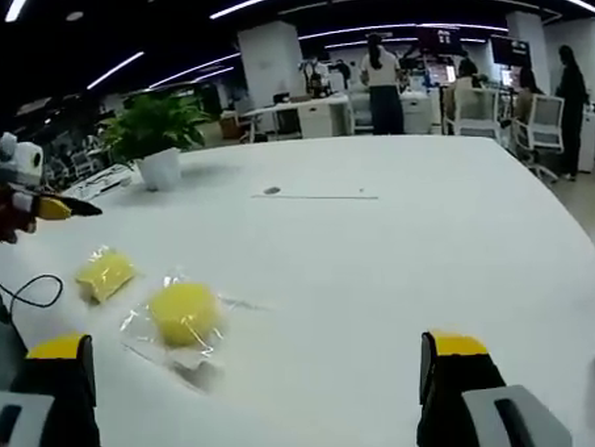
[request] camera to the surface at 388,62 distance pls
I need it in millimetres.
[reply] ~2233 mm
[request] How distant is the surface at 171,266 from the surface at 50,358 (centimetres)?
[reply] ~38.8 cm
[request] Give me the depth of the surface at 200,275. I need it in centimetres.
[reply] ~39.4 cm
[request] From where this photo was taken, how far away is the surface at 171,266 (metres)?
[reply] ~0.426 m
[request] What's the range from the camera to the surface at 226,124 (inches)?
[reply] ~199.3 in
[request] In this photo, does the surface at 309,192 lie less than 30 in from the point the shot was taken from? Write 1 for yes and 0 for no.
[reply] 1
